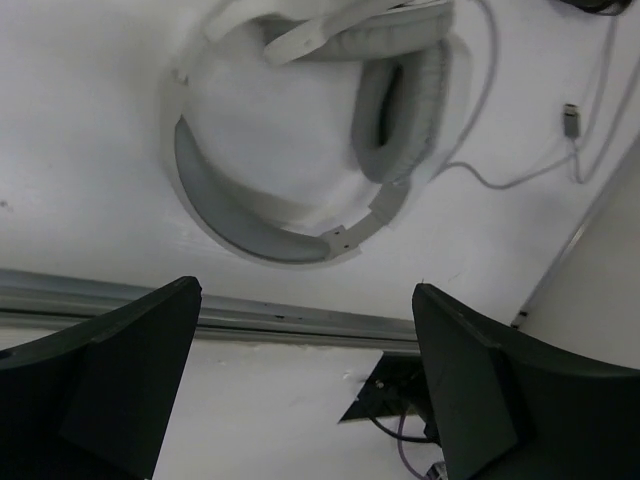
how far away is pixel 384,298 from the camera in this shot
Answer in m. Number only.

0.462

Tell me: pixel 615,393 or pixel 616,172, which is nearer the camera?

pixel 615,393

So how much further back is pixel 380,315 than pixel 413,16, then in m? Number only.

0.272

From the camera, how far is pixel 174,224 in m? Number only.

0.298

